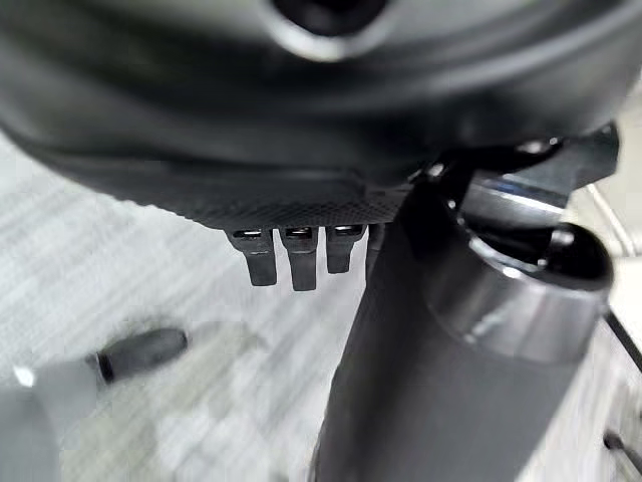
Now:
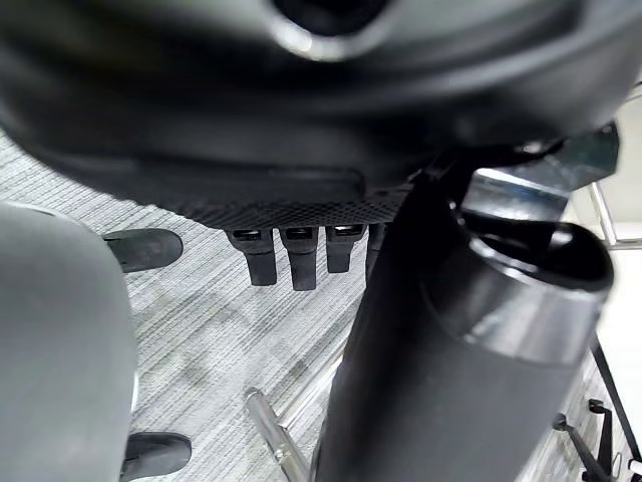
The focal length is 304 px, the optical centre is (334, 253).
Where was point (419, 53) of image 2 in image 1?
on the gripper
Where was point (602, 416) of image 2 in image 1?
out of view
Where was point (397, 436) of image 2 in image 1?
on the gripper
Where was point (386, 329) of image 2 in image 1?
on the gripper
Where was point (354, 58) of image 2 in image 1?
on the gripper
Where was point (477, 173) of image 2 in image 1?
moved
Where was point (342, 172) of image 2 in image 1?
on the gripper
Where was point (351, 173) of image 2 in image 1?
on the gripper
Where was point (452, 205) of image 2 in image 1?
on the gripper
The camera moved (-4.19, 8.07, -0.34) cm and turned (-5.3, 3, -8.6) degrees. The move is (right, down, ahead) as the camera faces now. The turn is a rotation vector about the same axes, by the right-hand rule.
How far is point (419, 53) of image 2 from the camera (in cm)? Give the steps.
Same point in image 1: it moves with the camera, so can't triangulate
Depth: about 4.3 cm
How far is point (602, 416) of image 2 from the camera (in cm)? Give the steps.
Same point in image 1: out of view, so can't triangulate
Depth: about 126.7 cm
